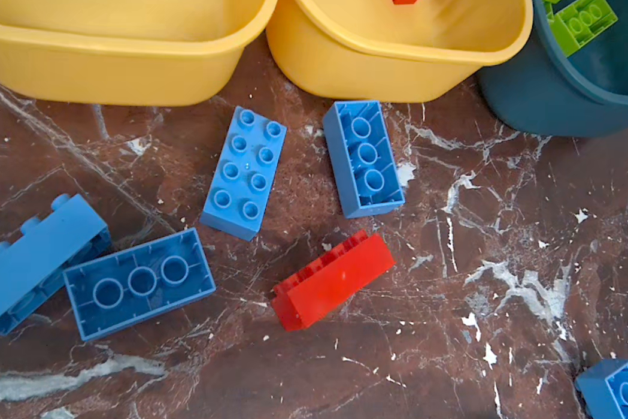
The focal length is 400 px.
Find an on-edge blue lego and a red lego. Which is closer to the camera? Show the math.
On-edge blue lego: at (3, 292), depth ≈ 16.8 cm
Red lego: at (346, 270), depth ≈ 21.3 cm
Compare the depths: 16.8 < 21.3
Closer: on-edge blue lego
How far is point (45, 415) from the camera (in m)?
0.189
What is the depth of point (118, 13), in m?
0.239
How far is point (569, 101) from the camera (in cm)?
25.9
